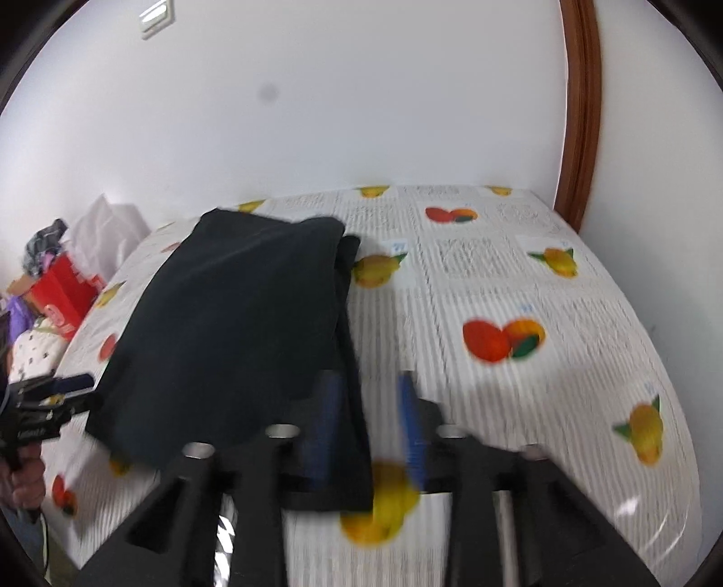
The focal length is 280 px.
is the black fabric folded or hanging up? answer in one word folded
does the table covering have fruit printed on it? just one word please yes
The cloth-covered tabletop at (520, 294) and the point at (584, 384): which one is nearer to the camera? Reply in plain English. That's the point at (584, 384).
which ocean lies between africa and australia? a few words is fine the indian ocean
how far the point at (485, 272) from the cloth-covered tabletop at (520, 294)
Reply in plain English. I'd say 50mm.
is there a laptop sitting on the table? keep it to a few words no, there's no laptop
